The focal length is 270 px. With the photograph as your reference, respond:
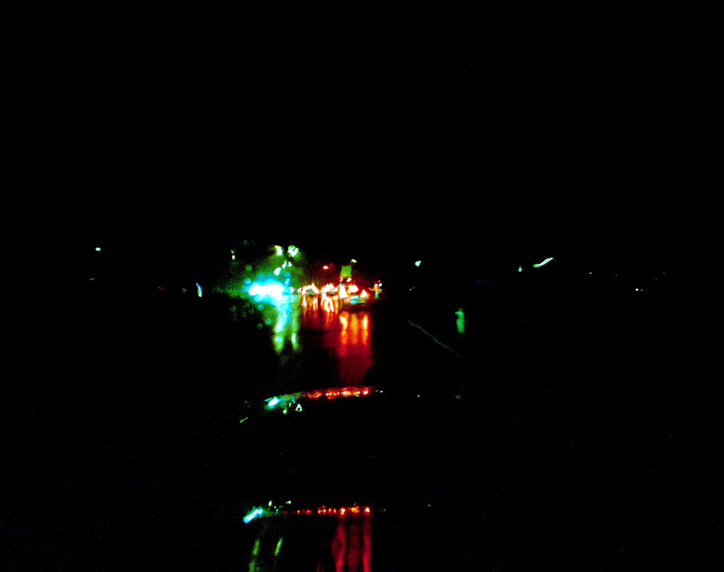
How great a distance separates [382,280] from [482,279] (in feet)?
187

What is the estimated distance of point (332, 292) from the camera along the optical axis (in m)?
41.7

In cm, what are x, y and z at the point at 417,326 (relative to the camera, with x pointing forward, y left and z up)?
(981, -182, -149)

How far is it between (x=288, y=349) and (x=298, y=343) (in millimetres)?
546

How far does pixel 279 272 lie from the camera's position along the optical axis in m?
60.2

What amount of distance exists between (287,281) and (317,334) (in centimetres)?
5515

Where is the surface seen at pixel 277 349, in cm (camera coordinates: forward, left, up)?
(646, 213, -154)

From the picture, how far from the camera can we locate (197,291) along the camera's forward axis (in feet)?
196

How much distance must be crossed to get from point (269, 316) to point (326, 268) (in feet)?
176

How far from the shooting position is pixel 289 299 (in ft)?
201

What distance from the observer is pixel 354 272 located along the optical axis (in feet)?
224

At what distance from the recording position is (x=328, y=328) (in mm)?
9670

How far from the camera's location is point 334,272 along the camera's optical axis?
6765 centimetres

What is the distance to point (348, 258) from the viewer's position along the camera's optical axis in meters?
67.8

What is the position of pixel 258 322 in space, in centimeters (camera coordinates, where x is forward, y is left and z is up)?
(1134, 454, -159)

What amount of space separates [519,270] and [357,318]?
9489mm

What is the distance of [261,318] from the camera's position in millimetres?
12702
